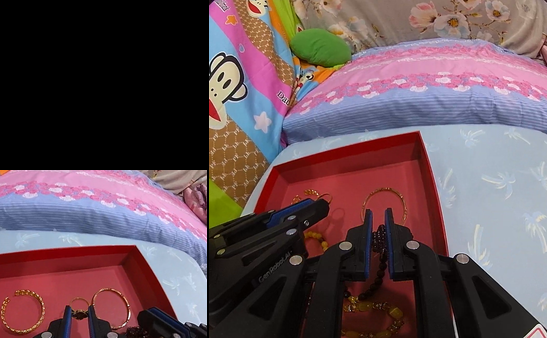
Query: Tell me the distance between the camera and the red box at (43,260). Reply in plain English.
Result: 16.6 cm, roughly.
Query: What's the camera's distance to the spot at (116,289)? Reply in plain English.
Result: It's roughly 20.3 cm from the lens.
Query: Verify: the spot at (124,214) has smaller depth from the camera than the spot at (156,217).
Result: yep
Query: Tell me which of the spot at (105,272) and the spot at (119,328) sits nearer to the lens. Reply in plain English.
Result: The spot at (119,328) is the nearer one.
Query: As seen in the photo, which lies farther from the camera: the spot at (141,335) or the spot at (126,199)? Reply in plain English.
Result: I think the spot at (126,199).
